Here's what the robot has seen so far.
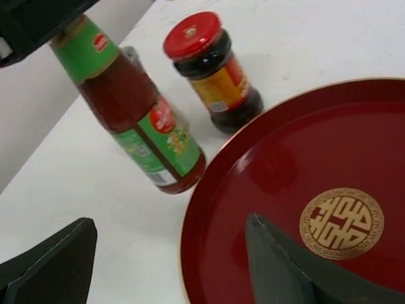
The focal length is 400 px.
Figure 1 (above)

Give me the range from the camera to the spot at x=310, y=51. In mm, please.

About 510 millimeters.

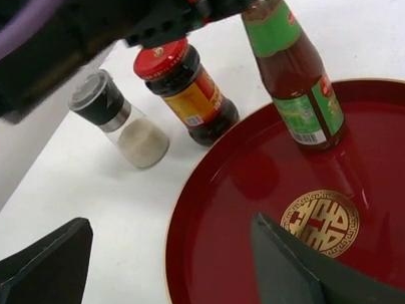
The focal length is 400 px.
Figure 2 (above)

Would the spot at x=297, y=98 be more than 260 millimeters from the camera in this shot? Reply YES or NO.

YES

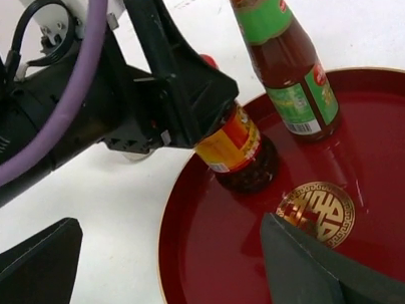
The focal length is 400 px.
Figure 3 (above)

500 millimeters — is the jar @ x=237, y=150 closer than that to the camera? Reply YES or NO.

YES

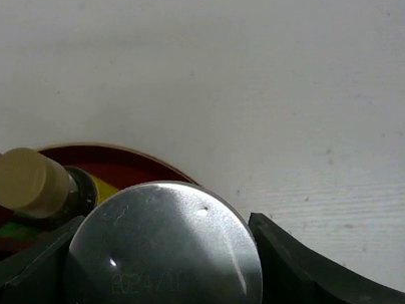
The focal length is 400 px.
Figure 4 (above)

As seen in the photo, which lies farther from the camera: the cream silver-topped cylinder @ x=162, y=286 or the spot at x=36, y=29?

Probably the spot at x=36, y=29.

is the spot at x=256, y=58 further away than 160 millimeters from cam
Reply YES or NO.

YES

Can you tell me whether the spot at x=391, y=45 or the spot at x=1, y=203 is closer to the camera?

the spot at x=1, y=203

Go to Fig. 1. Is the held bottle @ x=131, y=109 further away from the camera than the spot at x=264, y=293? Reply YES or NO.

YES

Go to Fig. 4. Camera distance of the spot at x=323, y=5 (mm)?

I'd estimate 360 millimeters.

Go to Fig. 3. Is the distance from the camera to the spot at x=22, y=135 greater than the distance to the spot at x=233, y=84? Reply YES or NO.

NO

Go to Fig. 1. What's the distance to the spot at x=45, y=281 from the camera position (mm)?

The camera is 92 millimeters from the spot at x=45, y=281.

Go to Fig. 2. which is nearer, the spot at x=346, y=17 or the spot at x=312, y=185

The spot at x=312, y=185 is nearer.

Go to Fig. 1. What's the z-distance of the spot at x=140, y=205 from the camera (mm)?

Estimated at 487 millimeters.

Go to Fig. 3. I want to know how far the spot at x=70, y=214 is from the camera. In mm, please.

I'd say 536 millimeters.

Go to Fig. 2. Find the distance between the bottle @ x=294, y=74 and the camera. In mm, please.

About 329 millimeters from the camera.

